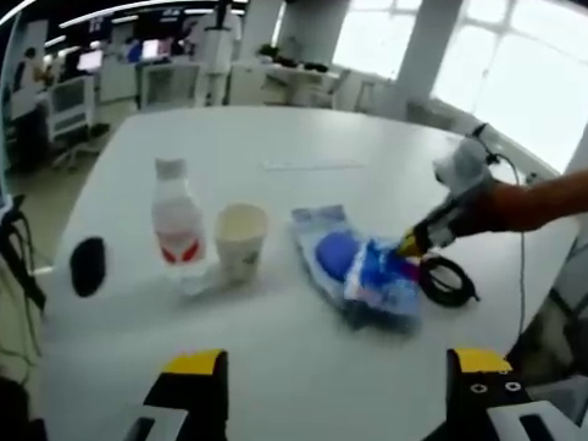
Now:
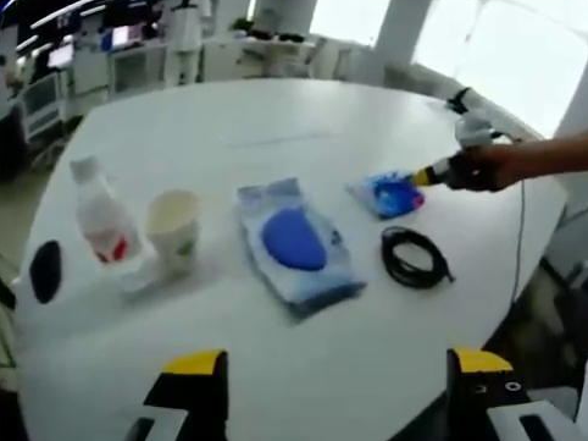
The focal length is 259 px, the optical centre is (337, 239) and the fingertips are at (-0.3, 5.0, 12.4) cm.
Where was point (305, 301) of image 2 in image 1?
[360, 312]
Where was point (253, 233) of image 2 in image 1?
[307, 251]
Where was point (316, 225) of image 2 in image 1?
[364, 248]
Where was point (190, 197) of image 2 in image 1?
[261, 211]
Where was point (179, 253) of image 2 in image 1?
[246, 262]
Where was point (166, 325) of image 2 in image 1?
[225, 327]
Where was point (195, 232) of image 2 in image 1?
[260, 244]
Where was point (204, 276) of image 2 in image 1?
[260, 286]
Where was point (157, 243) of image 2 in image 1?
[223, 250]
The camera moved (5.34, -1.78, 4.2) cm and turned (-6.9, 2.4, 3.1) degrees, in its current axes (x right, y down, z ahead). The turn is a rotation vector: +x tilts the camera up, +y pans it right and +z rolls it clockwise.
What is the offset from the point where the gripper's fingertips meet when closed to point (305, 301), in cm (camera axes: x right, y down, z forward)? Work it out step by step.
In image 1: (360, 312)
Lens distortion: small
Corrected for the turn = (360, 312) rotated by (6.9, -2.4, -3.1) degrees = (352, 278)
Disparity in x = 352 - 305 = 47 px
Pixels from centre = 352 - 337 = 15 px
Depth = (focal length * move right - pixels from centre * move ahead) / disparity = (259 * 5.34 - 15 * 4.2) / 47 = (1383.06 - 63) / 47 = 1320.06 / 47 = 28.1 cm
Right of the camera = (x - centre x) * depth / focal length = (305 - 337) * 28.1 / 259 = -3.5 cm
Down from the camera = (y - centre y) * depth / focal length = (301 - 239) * 28.1 / 259 = 6.7 cm
From the fingertips = (right, down, depth) - fingertips = (-3.5, 6.7, 28.1) - (-0.3, 5.0, 12.4) = (-3.2, 1.7, 15.7) cm
Would closing now pinch that exact spot? no
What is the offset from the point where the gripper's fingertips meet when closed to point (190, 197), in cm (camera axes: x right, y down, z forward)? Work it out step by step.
In image 1: (261, 211)
Lens distortion: too large to triangulate
Depth by eye ~ 25.9 cm
Right of the camera ~ -16.7 cm
Down from the camera ~ -4.8 cm
From the fingertips = (right, down, depth) - fingertips = (-16.7, -4.8, 25.9) - (-0.3, 5.0, 12.4) = (-16.4, -9.8, 13.5) cm
Would closing now pinch that exact spot? no
